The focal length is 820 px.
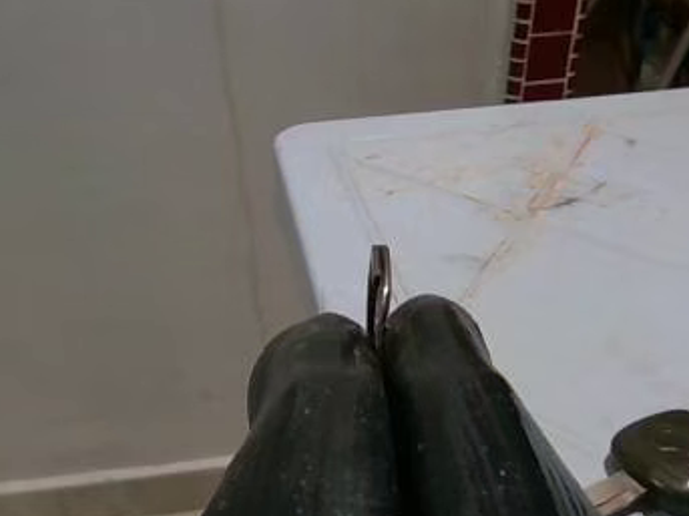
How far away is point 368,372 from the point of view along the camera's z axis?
0.256 ft

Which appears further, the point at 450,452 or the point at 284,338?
the point at 284,338

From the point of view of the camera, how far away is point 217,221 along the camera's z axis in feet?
2.95

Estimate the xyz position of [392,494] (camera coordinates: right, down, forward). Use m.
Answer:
(0.004, 0.019, 0.064)

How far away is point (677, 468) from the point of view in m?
0.22

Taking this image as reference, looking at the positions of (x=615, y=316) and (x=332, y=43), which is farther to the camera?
(x=332, y=43)

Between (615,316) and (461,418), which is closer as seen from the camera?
(461,418)

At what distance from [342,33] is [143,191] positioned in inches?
10.41

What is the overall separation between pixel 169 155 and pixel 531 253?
590 millimetres

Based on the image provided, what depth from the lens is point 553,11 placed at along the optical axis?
81.5cm

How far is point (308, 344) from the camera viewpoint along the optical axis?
8.7 cm

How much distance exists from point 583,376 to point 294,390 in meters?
0.22

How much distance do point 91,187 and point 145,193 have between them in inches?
2.21

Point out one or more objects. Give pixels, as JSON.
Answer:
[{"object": "thin metal ring", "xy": [378, 286]}]

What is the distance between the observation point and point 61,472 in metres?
1.04

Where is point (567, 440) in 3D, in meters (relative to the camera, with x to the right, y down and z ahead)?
(0.067, 0.055, 0.245)

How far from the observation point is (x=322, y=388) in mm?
73

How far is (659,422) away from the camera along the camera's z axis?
23.8 centimetres
